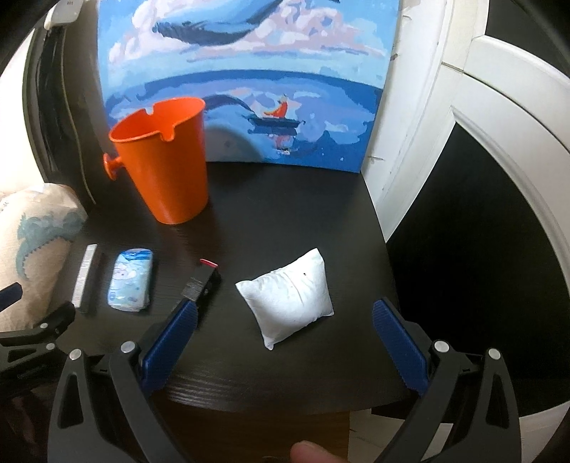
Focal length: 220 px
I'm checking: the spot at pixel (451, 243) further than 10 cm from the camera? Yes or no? yes
